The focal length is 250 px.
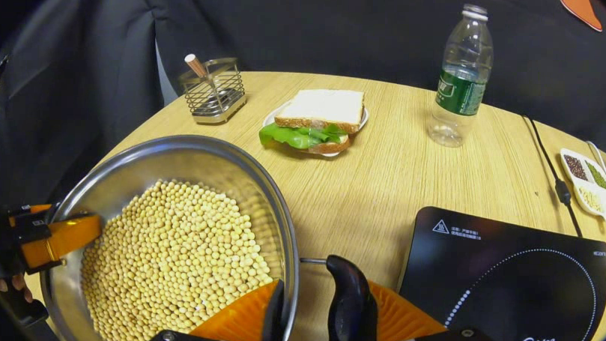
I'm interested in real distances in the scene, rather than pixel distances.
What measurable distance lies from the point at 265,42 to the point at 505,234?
650 mm

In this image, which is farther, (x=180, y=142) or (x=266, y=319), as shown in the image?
(x=180, y=142)

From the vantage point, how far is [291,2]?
41.9cm

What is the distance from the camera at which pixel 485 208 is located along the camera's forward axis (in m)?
0.206

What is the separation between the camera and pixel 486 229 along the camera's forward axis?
5.60 inches

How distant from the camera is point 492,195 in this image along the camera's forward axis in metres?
0.217

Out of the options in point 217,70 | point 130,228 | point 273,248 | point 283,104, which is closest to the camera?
point 273,248

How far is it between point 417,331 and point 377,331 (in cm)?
1.7

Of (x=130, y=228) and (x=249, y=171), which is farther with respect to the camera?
(x=130, y=228)

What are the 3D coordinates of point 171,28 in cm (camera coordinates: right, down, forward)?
(-42.1, -51.2, 54.2)

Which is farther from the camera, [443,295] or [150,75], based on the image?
[150,75]

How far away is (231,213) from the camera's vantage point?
0.220 metres

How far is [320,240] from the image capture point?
214mm

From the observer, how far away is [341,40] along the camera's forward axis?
45.8cm

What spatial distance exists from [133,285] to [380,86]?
539 mm

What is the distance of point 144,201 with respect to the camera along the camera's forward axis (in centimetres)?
22.8

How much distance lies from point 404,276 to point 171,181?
0.819 ft

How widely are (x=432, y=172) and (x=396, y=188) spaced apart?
57mm

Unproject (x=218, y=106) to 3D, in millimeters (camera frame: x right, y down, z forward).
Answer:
(-139, -120, 364)

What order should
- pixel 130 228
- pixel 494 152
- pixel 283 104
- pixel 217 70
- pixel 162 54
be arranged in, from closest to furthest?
pixel 130 228 < pixel 494 152 < pixel 217 70 < pixel 283 104 < pixel 162 54

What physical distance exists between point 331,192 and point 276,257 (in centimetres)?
11.1

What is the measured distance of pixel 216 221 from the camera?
215 mm

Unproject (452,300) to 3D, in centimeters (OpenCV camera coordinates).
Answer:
(9.4, 9.3, 10.8)
